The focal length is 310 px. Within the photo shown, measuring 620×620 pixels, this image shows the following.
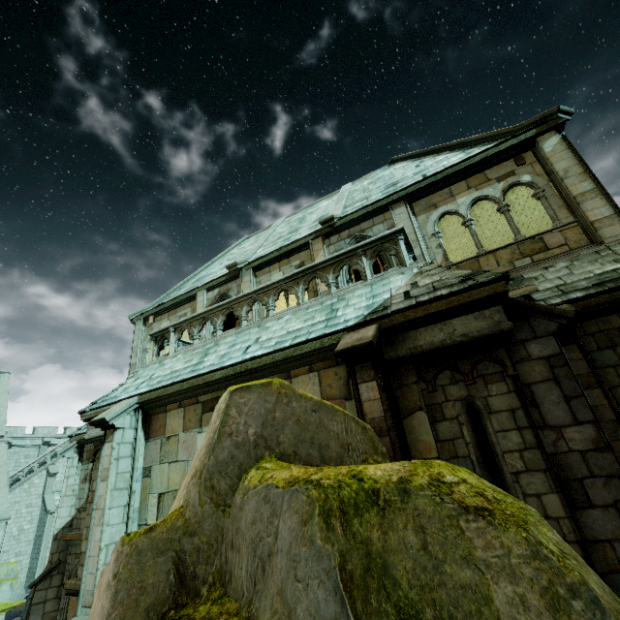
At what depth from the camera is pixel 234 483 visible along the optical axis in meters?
3.58

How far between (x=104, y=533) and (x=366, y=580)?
25.5ft

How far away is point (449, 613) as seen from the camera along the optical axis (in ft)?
5.74

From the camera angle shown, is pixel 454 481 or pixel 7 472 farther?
pixel 7 472

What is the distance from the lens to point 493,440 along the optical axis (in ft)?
15.5

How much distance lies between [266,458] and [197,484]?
2.79 feet

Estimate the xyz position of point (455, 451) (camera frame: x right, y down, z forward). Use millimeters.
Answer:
(2315, 2253, 4922)

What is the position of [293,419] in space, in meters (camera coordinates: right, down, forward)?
(-0.22, 1.44, 4.07)

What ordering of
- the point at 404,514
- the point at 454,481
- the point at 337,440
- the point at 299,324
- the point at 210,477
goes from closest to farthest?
the point at 404,514 < the point at 454,481 < the point at 210,477 < the point at 337,440 < the point at 299,324

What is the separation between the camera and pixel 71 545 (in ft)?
37.7

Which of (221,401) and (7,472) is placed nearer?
(221,401)

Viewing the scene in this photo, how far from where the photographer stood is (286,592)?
2.20 meters

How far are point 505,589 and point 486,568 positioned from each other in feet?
0.37

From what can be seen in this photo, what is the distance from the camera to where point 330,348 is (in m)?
6.22

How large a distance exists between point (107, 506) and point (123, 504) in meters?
0.38

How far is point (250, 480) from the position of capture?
3.22 metres

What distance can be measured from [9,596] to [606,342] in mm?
37771

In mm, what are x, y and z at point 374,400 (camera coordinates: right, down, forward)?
(1057, 1486, 5086)

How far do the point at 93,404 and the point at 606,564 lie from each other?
39.4 feet

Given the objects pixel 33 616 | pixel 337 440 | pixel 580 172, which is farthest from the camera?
pixel 33 616

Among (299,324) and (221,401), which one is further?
(299,324)

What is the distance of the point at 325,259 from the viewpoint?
8.33 meters

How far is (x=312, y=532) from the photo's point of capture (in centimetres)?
220
